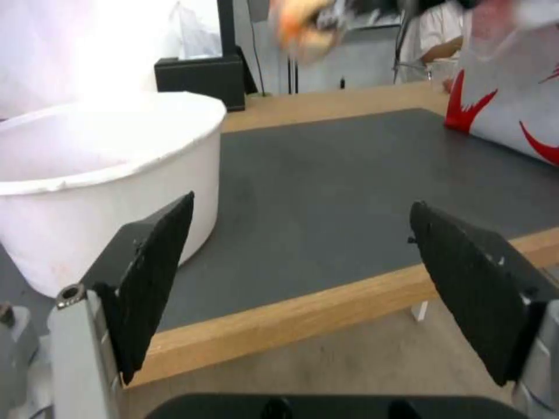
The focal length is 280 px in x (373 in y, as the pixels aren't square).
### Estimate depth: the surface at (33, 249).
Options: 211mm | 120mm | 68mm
211mm

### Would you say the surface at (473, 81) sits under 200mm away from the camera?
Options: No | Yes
No

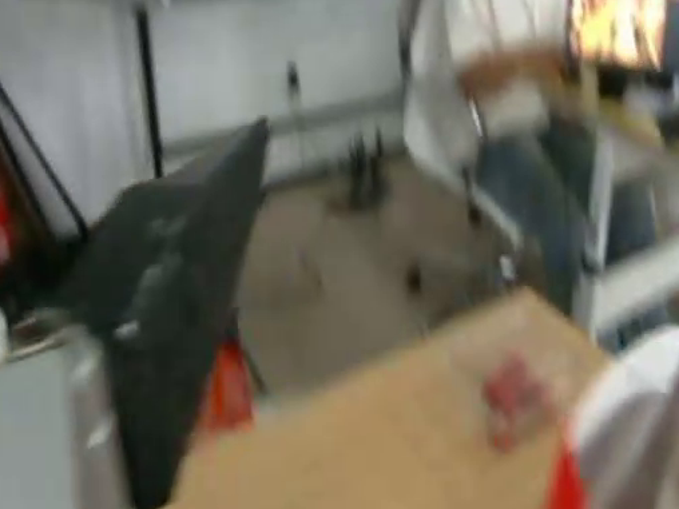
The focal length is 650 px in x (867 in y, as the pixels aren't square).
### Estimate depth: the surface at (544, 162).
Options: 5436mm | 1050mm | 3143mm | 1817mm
1817mm

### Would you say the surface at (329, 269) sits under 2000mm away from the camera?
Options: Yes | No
No

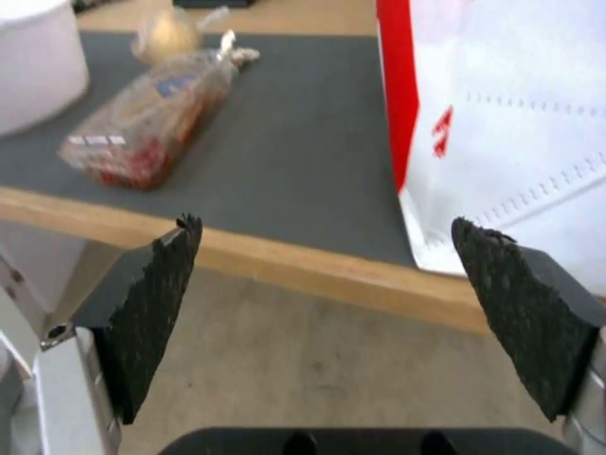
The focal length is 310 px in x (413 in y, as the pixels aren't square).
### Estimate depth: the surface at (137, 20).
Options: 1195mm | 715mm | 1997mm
715mm

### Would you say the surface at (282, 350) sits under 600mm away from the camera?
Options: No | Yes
No

